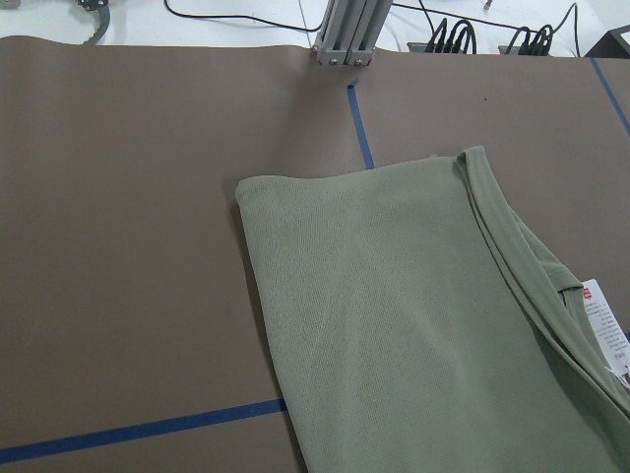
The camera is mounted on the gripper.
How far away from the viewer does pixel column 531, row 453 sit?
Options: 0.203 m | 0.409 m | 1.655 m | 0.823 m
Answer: 0.409 m
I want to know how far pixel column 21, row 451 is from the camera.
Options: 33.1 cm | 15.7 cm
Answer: 33.1 cm
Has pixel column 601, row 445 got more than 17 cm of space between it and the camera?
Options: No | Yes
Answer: Yes
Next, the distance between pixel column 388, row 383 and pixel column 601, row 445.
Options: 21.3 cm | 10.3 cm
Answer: 21.3 cm
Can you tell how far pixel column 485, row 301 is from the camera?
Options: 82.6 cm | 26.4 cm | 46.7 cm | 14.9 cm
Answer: 46.7 cm
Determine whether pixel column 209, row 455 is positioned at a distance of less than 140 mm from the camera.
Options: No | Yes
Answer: No
